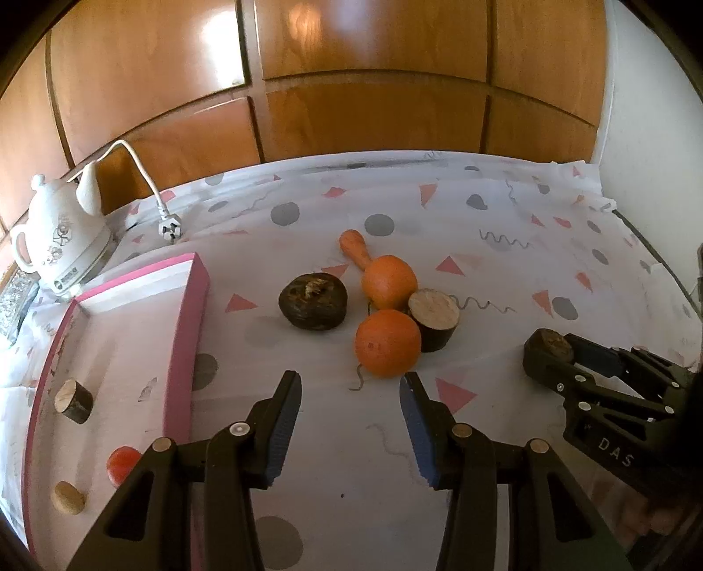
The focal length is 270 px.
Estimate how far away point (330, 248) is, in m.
0.248
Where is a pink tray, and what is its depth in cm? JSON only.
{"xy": [130, 332], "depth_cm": 18.2}
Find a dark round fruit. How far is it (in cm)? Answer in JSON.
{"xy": [313, 302], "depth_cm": 17.6}
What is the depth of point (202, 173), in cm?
35.3
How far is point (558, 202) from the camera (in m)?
0.305
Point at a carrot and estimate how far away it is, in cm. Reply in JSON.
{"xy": [352, 244], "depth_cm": 23.2}
